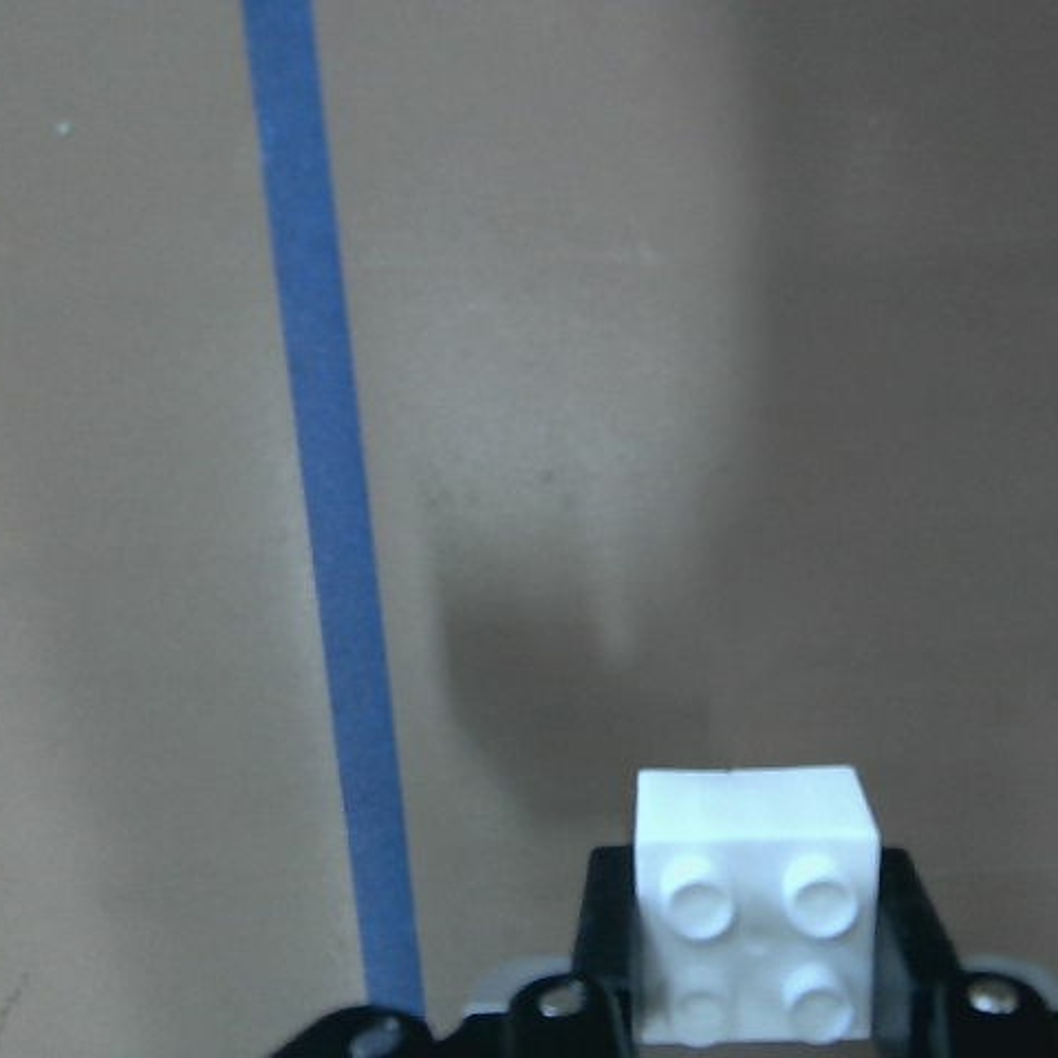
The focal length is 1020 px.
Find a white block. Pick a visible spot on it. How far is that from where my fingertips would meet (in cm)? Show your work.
Where the fingertips would meet: pixel (759, 899), depth ≈ 16.0 cm
White block: pixel (754, 860), depth ≈ 13.8 cm
Ahead = object depth - fingertip depth = 13.8 - 16.0 = -2.2 cm
Right of the fingertips ≈ -0.2 cm
Down from the fingertips ≈ -1.3 cm
Total distance = √(ahead² + right² + down²) = √((-2.2)² + (-0.2)² + (-1.3)²) = 2.6 cm
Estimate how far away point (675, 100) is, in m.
0.150
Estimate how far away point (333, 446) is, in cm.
16.2
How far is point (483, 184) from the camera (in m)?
0.153
